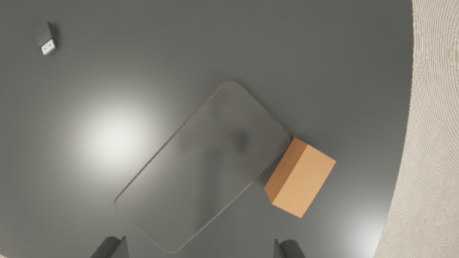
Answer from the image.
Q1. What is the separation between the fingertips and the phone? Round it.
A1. 0.11 metres

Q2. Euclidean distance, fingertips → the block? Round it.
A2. 0.11 metres

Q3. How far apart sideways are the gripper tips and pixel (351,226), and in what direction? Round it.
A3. Right: 0.14 metres

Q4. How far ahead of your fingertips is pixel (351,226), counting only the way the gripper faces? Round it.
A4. 0.12 metres

